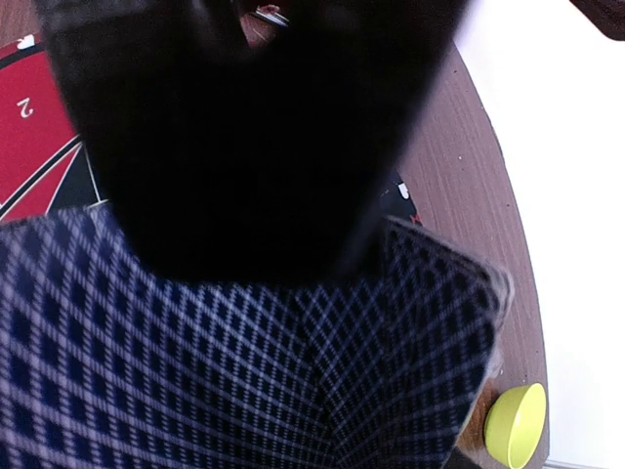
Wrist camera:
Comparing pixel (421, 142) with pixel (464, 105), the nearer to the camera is pixel (421, 142).
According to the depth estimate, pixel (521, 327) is 403mm from the camera.
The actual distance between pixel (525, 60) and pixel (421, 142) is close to 252mm.
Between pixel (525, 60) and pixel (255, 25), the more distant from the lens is pixel (525, 60).
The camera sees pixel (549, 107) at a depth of 372mm.
